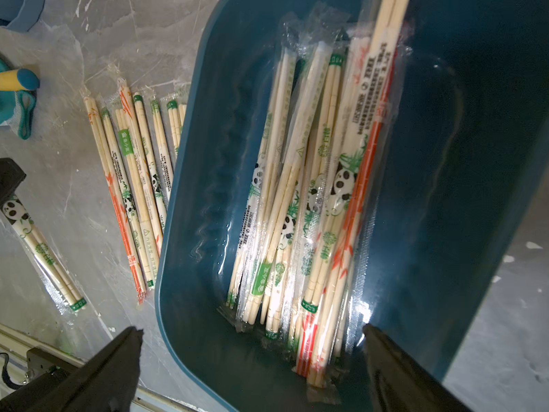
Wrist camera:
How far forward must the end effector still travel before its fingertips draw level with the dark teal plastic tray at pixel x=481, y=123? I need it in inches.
3 inches ahead.

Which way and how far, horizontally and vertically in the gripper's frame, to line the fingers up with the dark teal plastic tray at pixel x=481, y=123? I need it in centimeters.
Move the gripper 13 centimeters to the right and 7 centimeters up.

